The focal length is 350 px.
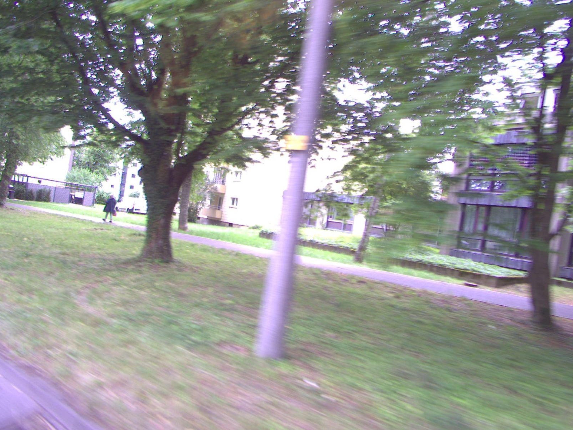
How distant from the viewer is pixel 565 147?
3.86 meters

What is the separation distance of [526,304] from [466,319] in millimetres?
3513

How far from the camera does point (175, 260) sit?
34.4 feet

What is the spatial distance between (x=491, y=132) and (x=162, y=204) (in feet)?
24.6

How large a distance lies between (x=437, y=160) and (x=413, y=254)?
0.79 metres

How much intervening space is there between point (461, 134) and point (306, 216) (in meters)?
1.57

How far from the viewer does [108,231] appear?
52.4 ft

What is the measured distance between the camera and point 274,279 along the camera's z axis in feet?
31.9

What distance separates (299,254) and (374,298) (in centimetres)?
581

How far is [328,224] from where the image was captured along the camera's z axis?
33.3 metres

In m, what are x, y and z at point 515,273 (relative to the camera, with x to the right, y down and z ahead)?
(9.27, 2.29, 14.24)

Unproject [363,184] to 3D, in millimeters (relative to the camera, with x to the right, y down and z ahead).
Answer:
(1884, -722, 8672)

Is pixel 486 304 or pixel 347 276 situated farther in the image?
pixel 347 276

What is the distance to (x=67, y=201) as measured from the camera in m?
44.7

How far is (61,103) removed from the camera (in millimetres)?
6815

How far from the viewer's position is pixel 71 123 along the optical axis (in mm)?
6327

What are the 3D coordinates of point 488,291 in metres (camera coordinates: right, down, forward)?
(6.50, 2.37, 11.30)

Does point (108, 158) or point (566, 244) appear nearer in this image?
point (566, 244)

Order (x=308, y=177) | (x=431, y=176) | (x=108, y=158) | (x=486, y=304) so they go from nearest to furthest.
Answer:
1. (x=431, y=176)
2. (x=308, y=177)
3. (x=486, y=304)
4. (x=108, y=158)

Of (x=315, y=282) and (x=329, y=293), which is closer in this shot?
(x=329, y=293)

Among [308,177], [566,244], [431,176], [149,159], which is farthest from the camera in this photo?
[566,244]

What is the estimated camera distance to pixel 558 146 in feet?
12.8

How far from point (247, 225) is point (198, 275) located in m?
27.1
